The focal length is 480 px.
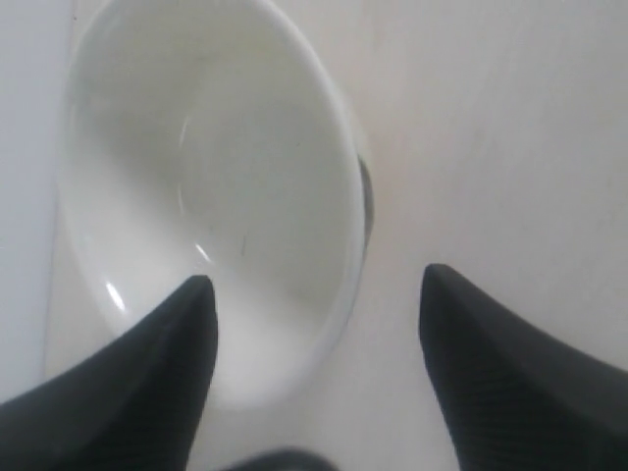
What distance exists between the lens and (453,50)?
0.153 meters

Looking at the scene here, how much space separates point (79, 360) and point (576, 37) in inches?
13.20

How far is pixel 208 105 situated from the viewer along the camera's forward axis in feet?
0.669

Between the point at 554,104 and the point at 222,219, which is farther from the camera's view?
the point at 222,219

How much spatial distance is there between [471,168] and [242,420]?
16.4 centimetres

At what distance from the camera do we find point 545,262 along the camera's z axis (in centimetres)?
14.3

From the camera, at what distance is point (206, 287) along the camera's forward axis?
11.3 cm

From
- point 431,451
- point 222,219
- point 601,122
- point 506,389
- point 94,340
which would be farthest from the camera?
point 94,340

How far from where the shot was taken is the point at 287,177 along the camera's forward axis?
0.190m

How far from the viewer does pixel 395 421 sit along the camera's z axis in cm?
18.3

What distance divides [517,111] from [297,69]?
77mm

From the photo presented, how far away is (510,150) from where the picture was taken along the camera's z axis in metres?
0.145

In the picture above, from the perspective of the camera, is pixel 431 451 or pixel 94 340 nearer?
pixel 431 451

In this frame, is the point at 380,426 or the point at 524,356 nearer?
the point at 524,356

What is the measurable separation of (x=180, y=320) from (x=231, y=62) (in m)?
0.126

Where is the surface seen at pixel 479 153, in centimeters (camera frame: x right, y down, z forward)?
(5.2, -1.9, 15.1)

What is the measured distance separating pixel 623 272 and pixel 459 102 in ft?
0.220

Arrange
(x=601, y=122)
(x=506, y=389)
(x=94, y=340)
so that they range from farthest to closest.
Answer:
(x=94, y=340) → (x=601, y=122) → (x=506, y=389)

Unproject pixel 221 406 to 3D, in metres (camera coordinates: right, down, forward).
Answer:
(-0.045, 0.095, 0.240)

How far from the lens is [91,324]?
0.312 m

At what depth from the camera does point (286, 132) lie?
0.609ft

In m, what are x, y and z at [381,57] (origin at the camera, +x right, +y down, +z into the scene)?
(0.024, -0.054, 0.168)

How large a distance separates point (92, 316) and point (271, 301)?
0.167 m
